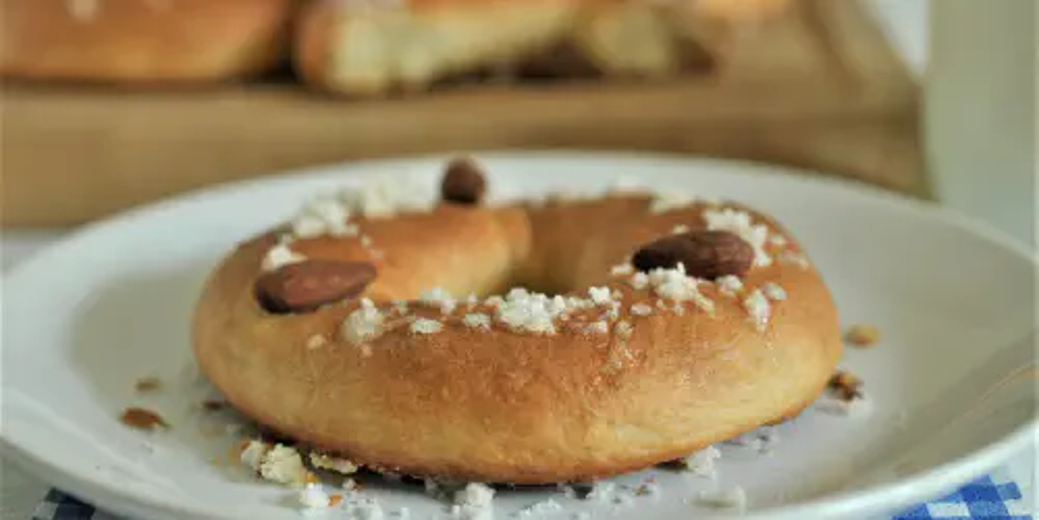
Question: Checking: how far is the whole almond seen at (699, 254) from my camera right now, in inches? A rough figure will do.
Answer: About 16 inches from the camera.

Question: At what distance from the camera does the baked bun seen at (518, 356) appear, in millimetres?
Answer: 381 millimetres from the camera.

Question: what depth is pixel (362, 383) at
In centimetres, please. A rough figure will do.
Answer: It's 38 centimetres away.

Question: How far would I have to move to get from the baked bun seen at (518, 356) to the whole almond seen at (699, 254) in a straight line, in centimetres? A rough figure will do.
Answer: 5 centimetres or so.

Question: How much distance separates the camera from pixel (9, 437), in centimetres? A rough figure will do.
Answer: Close to 38 centimetres.

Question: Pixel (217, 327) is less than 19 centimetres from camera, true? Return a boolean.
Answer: false

